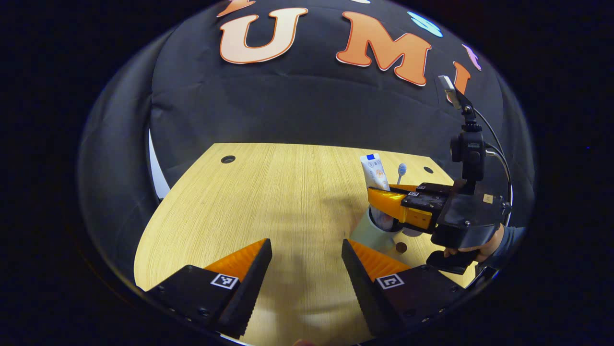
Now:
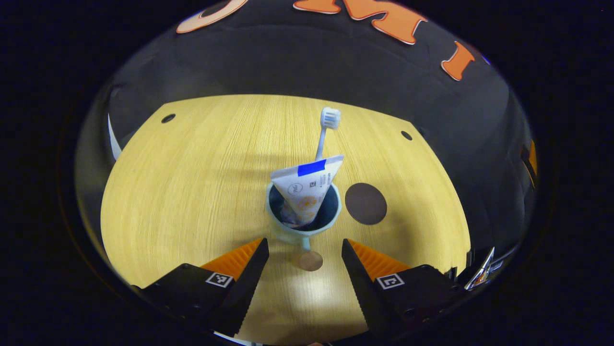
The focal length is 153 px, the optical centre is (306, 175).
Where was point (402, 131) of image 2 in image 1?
[424, 167]
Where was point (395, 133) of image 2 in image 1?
[419, 169]
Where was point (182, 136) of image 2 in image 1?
[245, 176]
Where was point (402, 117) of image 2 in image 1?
[423, 155]
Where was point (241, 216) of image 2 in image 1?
[320, 244]
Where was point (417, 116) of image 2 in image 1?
[434, 151]
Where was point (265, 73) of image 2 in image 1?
[314, 125]
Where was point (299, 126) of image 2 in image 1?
[348, 172]
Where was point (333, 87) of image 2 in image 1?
[367, 137]
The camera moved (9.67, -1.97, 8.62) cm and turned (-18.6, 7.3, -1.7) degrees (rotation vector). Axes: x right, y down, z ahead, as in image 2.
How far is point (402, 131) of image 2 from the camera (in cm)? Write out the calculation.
Same point in image 1: (424, 167)
Lens distortion: too large to triangulate
Estimated depth ≈ 49.3 cm
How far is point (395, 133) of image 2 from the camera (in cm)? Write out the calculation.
Same point in image 1: (419, 169)
Lens distortion: too large to triangulate
Estimated depth ≈ 47.0 cm
